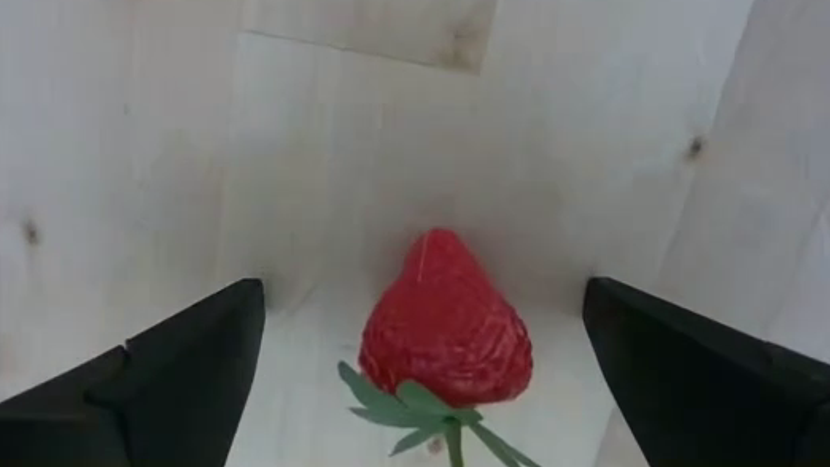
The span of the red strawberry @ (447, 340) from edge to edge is 2.6cm.
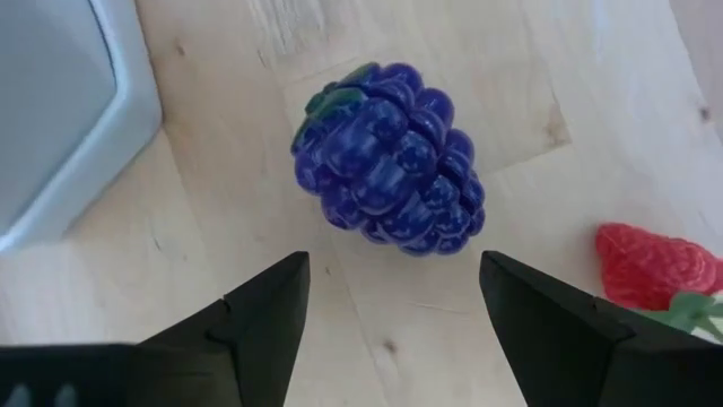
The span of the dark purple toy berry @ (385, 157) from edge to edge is 4.7cm.
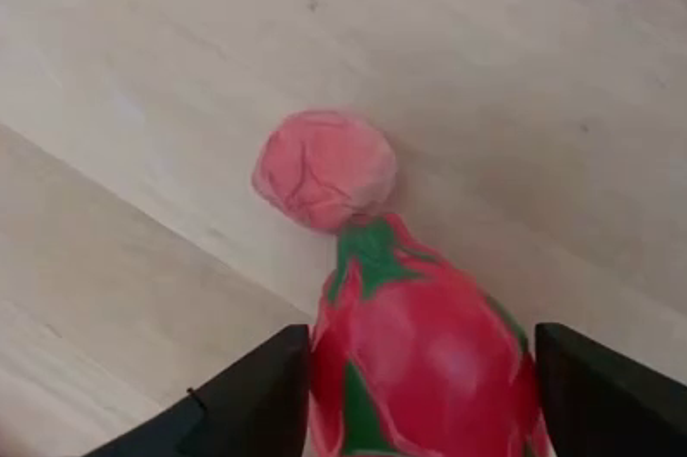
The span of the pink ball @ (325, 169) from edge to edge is 2.7cm.
